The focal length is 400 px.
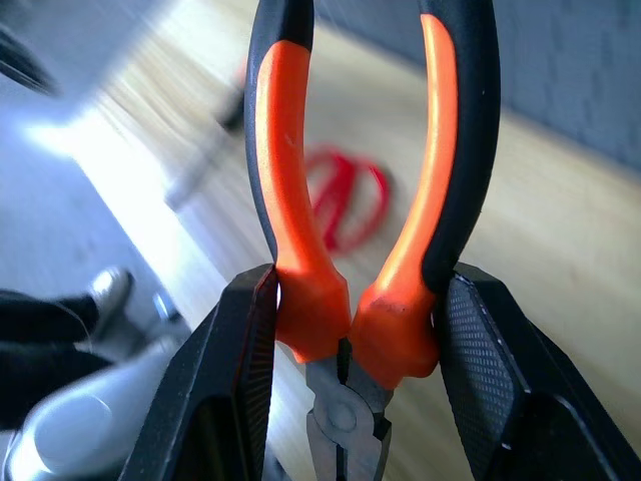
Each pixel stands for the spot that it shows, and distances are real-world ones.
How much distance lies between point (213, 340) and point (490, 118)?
0.207 ft

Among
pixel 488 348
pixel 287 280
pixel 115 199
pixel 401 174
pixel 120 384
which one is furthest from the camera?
pixel 115 199

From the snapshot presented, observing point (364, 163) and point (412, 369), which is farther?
point (364, 163)

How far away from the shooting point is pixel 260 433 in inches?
2.78

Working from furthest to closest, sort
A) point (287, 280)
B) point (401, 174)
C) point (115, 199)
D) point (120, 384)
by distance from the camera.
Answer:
point (115, 199) → point (120, 384) → point (401, 174) → point (287, 280)

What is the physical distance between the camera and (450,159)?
0.073 metres

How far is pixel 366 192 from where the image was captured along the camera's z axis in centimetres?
30.7

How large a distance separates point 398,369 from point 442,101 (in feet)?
0.180

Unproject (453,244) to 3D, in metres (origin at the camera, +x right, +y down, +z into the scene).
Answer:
(0.026, 0.001, 0.076)

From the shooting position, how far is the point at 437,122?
0.074m

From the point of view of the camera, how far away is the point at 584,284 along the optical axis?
0.750 feet

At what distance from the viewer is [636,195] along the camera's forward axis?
9.04 inches

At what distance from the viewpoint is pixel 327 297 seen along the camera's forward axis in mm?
86

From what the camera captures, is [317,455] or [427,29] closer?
[427,29]

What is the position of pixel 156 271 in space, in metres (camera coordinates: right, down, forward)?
(-0.154, 0.029, 0.382)

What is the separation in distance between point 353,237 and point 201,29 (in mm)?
337

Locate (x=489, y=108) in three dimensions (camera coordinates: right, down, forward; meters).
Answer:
(0.032, -0.024, 0.072)

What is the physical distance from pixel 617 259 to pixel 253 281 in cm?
23.6

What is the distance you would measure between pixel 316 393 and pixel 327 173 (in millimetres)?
244

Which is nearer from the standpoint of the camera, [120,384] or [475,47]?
[475,47]

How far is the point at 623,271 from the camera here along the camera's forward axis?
0.222 meters

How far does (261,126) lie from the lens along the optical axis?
83 millimetres
